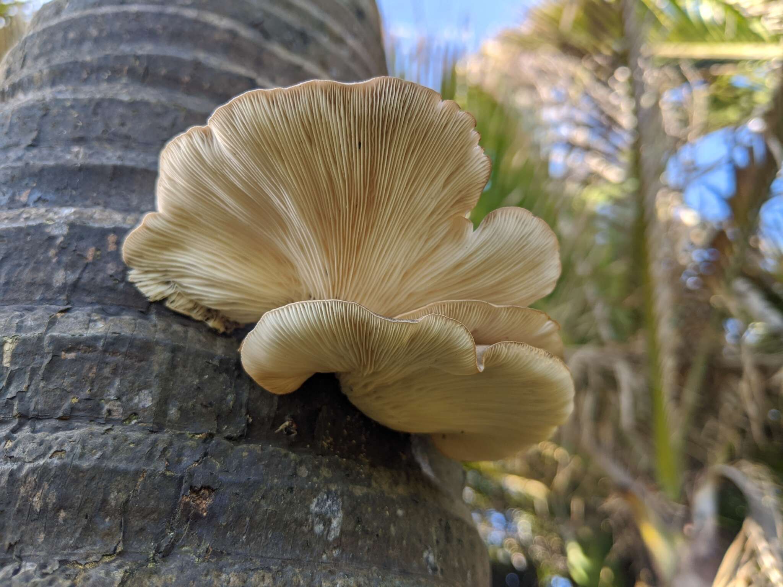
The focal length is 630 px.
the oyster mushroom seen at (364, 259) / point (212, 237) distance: 51 millimetres
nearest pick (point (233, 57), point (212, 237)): point (212, 237)
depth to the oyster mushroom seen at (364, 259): 209 millimetres
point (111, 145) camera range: 222 millimetres
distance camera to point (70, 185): 212 millimetres
